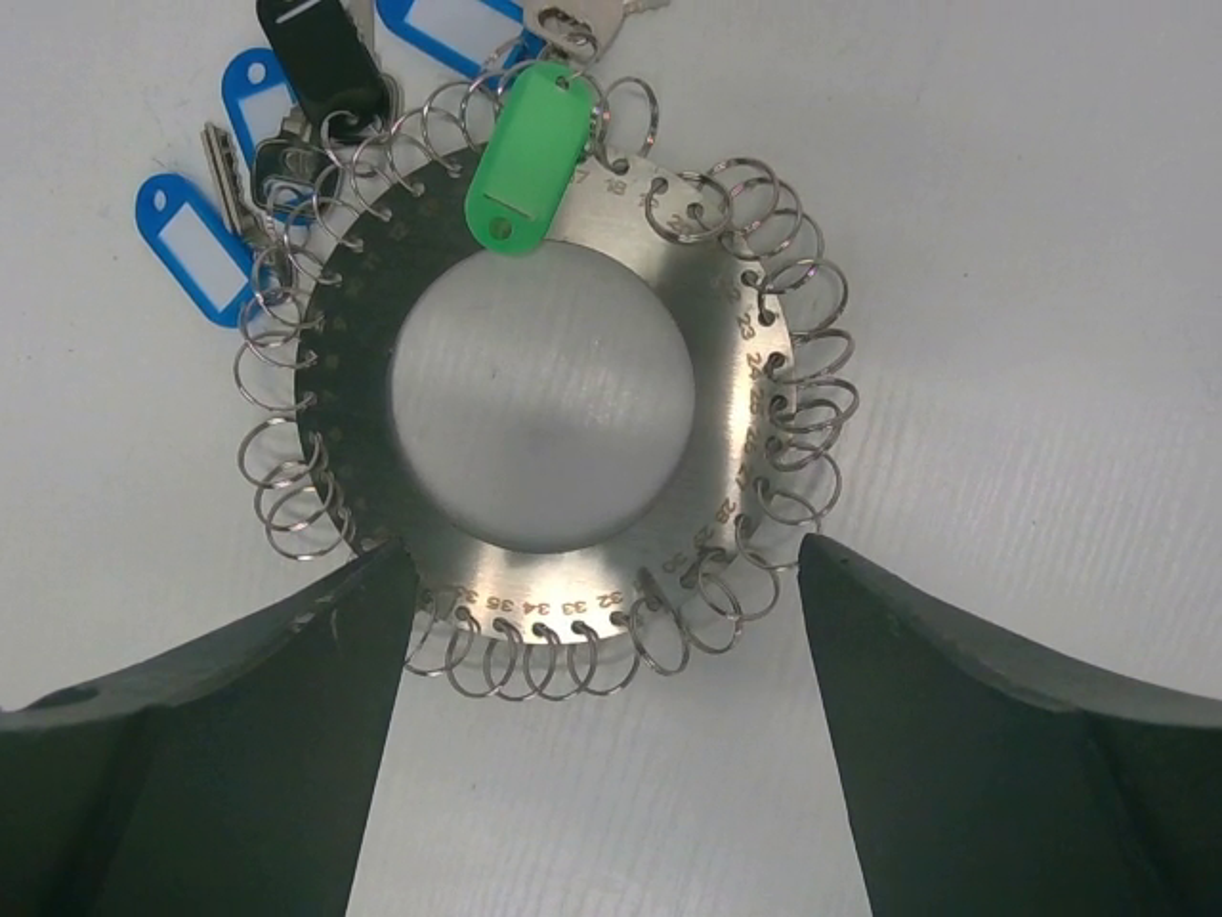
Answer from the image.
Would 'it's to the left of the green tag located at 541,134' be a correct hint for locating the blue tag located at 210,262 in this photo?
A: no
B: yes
B
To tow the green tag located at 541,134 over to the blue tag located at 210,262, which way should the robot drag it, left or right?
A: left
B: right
A
